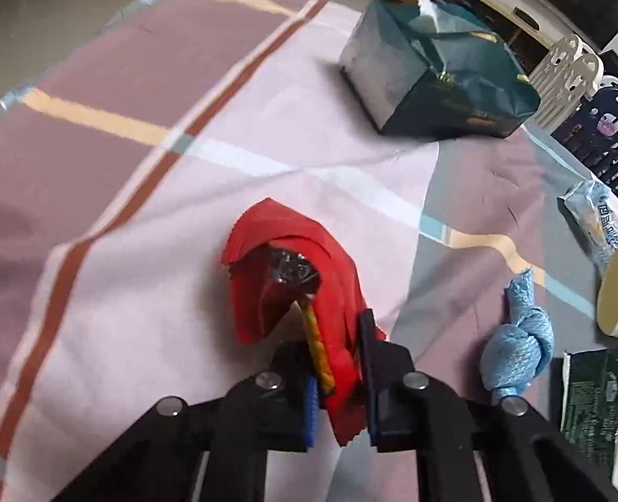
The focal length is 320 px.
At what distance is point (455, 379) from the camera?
0.14 metres

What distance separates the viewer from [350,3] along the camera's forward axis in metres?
1.42

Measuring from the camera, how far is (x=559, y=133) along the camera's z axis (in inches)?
41.85

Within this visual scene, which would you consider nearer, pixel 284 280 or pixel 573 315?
pixel 284 280

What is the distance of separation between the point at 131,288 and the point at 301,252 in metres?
0.08

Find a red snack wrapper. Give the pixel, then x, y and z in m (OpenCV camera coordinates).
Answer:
(290,270), at (-0.005, 0.005, 0.086)

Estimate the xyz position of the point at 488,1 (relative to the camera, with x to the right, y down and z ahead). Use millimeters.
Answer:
(1037, -1506, 1267)

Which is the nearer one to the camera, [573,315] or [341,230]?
[341,230]

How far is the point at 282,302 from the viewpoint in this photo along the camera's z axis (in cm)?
8.8

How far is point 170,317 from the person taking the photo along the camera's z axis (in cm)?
12.2

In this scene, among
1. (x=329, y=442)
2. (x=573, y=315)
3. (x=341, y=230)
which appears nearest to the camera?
(x=329, y=442)

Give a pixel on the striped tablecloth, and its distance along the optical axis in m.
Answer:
(143, 196), 0.143 m

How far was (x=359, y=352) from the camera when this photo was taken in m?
0.09

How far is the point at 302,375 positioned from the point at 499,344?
0.10 m

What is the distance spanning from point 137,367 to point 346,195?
13.1cm

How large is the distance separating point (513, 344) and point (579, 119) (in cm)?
149.0

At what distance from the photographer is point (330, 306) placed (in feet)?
0.29

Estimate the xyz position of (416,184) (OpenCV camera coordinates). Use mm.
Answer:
(66, -41, 186)

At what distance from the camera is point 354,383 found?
0.09 m
